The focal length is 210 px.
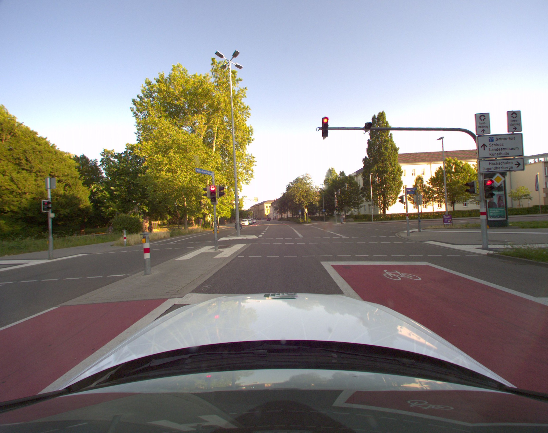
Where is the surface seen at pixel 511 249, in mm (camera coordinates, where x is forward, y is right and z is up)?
(7082, 8061, -1166)

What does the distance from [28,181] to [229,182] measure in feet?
83.8

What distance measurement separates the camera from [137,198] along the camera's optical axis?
40.8 m

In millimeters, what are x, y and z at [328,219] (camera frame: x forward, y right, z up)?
(45412, 11190, -862)

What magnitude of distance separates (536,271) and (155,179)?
28.8m

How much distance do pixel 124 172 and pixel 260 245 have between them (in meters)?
43.5

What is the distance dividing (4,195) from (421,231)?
43.7 metres

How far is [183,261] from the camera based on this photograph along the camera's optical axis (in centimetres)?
775

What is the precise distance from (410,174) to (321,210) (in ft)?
77.5

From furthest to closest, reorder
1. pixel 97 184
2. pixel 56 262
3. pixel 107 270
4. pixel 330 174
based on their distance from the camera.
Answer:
pixel 330 174, pixel 97 184, pixel 56 262, pixel 107 270

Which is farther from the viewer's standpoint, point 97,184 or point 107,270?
point 97,184

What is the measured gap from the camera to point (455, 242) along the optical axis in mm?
10662

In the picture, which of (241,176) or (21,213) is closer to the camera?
(21,213)

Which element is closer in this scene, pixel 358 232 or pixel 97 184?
pixel 358 232

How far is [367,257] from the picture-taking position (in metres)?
7.61

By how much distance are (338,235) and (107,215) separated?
4500cm

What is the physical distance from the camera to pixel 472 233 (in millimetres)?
13923

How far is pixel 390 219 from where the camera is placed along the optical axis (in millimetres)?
37373

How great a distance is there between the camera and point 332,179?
154 ft

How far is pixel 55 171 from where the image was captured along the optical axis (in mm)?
27018

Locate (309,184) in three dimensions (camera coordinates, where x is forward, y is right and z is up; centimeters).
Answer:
(4307, 659, 630)

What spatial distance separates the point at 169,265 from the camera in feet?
24.2

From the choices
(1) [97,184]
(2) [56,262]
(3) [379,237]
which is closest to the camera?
(2) [56,262]
